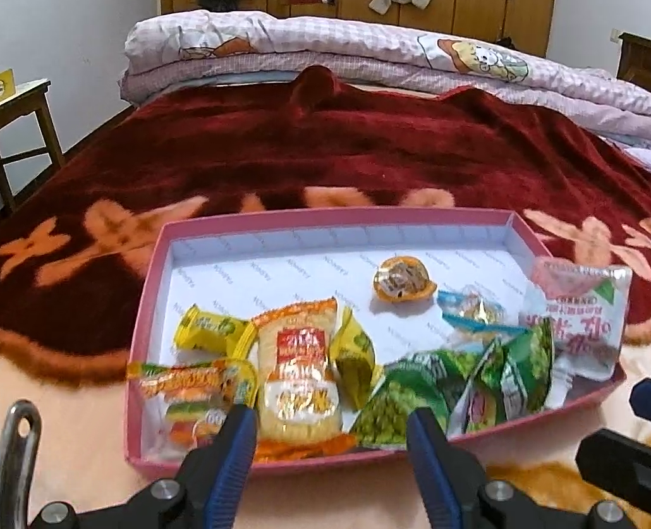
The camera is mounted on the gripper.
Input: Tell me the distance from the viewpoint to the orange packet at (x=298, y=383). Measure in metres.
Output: 0.176 m
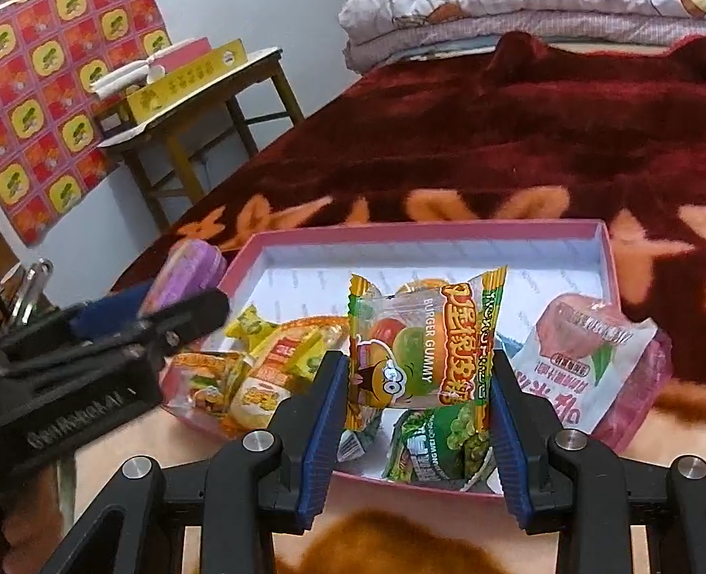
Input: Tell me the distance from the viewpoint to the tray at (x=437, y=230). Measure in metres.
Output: 0.283 m
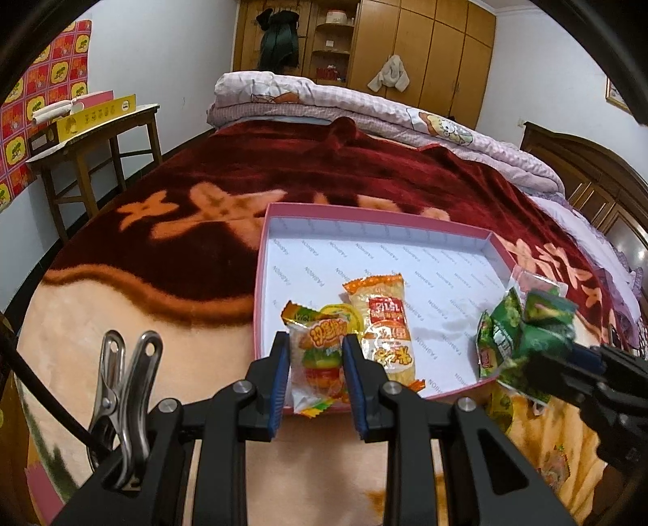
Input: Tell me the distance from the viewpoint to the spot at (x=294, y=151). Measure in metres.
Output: 0.467 m
